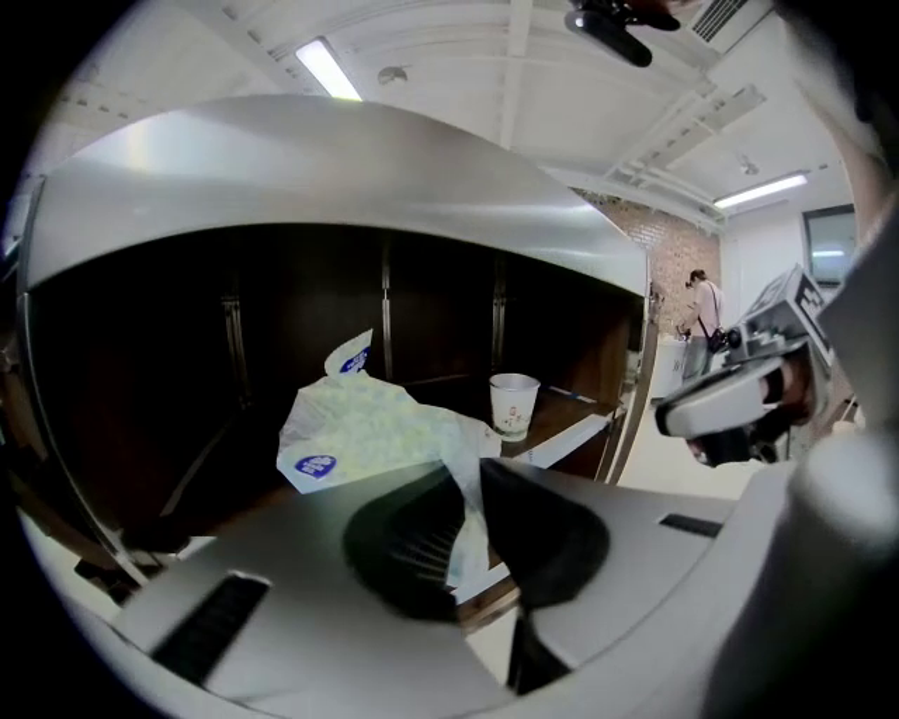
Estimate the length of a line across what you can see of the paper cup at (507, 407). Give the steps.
Real size ≈ 5.8 cm
Opposite edges: (492, 407), (533, 407)
Apparent size = 533 − 492 = 41 px
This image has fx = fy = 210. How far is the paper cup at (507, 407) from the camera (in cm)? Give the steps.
Distance = focal length × real size / apparent size = 210 × 5.8 / 41 = 29.7 cm
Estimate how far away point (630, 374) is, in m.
0.369
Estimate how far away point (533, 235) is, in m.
0.149
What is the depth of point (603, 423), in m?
0.347
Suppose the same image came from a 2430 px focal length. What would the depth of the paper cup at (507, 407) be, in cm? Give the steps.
Distance = focal length × real size / apparent size = 2430 × 5.8 / 41 = 343.8 cm
